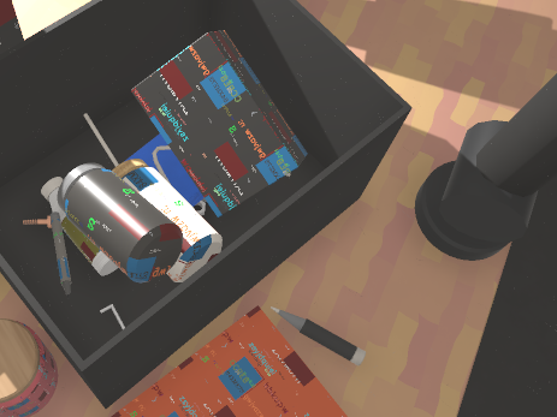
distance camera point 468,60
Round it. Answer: Approx. 1.02 m
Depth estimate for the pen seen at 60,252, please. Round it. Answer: Approx. 0.75 m
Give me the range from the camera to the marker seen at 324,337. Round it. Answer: Approx. 0.81 m
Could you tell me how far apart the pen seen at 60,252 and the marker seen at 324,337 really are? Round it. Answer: Approx. 0.31 m
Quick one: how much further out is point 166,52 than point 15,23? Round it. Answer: Approx. 0.15 m
